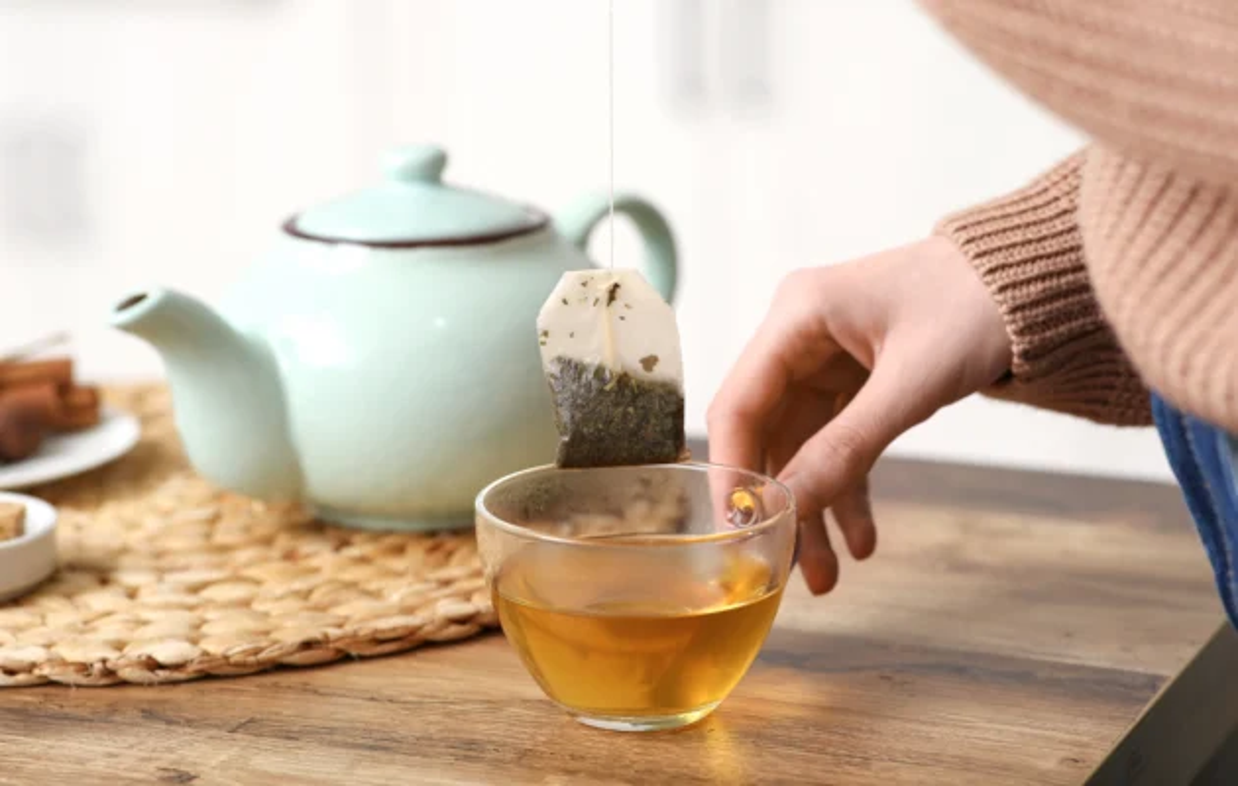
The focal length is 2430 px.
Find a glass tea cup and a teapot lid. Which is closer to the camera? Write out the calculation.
Glass tea cup: pixel (635, 582), depth ≈ 74.9 cm
Teapot lid: pixel (415, 209), depth ≈ 95.1 cm
Compare the depths: 74.9 < 95.1
Closer: glass tea cup
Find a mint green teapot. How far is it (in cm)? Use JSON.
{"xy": [380, 350], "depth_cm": 92.0}
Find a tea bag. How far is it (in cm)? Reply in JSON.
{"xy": [614, 370], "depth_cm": 77.5}
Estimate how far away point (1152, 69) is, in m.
0.658
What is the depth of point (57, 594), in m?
0.875
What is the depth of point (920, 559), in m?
0.940
